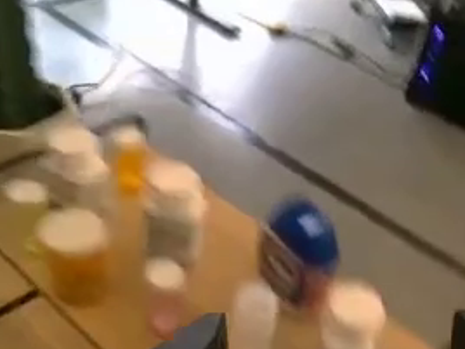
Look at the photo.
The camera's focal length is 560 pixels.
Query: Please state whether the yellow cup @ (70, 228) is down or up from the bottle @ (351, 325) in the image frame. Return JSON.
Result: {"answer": "up"}
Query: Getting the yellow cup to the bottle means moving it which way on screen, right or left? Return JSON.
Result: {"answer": "right"}
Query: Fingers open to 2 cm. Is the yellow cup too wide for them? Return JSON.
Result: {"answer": true}
